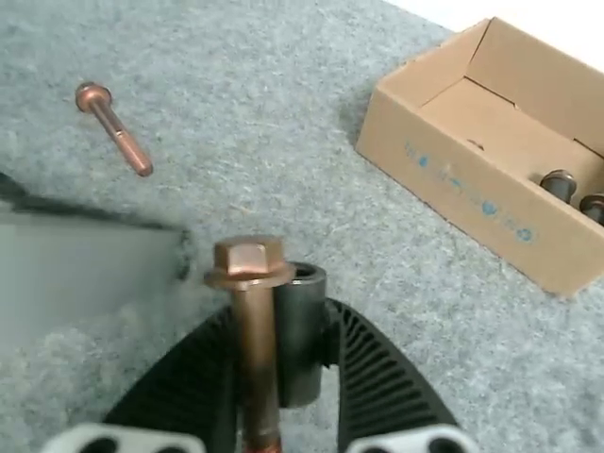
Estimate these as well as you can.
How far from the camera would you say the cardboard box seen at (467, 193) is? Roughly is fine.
About 238 mm from the camera.

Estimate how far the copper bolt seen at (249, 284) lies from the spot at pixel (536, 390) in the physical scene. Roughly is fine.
About 175 mm, straight-line.

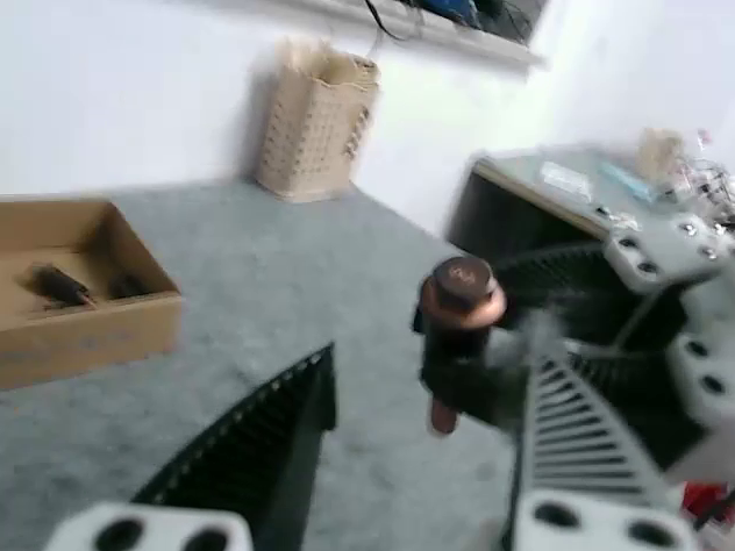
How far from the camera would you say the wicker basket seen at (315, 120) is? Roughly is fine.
About 684 mm from the camera.

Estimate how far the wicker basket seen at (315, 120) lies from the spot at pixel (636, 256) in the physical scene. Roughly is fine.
About 556 mm, straight-line.

